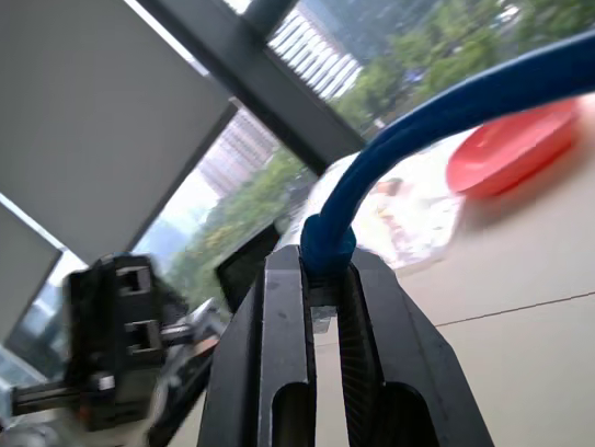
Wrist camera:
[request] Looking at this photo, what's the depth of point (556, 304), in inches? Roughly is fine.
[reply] It's 11 in away.
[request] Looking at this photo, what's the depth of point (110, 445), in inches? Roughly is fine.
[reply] It's 9 in away.
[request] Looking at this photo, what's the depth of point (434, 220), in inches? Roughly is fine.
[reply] It's 19 in away.
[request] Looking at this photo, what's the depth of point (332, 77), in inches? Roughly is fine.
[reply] It's 50 in away.
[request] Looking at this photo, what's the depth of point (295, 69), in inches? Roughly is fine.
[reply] It's 50 in away.
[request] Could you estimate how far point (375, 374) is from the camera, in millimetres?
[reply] 63 mm.
